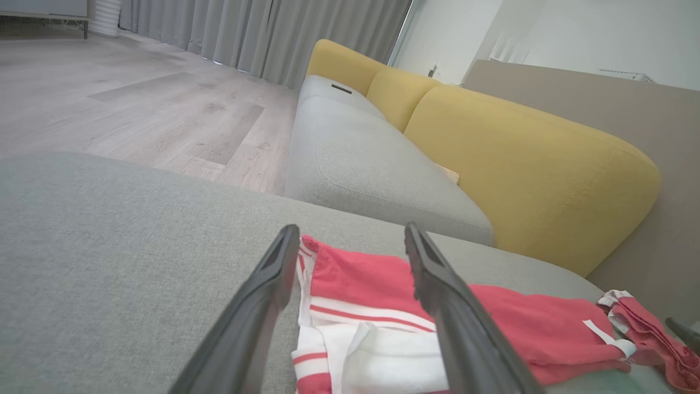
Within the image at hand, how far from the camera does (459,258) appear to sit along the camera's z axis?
0.412m

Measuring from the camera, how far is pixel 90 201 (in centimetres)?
24.8

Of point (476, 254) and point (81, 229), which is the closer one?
point (81, 229)

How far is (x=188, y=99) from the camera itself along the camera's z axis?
168.5 centimetres

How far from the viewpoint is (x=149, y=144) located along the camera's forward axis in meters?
1.059

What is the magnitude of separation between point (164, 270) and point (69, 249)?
0.072m

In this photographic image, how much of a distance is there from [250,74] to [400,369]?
12.300 feet

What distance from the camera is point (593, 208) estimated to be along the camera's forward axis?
64.9 centimetres

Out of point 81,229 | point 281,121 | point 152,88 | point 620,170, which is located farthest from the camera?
point 281,121

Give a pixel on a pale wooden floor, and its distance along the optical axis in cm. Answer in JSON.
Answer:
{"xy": [137, 110], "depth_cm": 128.4}

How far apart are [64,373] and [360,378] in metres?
0.166

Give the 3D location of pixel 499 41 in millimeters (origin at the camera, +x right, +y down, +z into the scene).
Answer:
(939, -1057, 1640)

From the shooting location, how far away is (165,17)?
2.852 meters

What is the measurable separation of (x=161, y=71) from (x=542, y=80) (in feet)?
8.143

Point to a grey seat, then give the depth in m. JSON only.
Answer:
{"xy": [372, 169], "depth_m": 0.684}

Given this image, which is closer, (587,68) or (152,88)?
(587,68)

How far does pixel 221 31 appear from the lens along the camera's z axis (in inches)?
117.58

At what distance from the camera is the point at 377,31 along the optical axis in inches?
126.78

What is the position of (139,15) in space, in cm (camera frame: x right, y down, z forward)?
(-231.9, -213.9, 280.3)
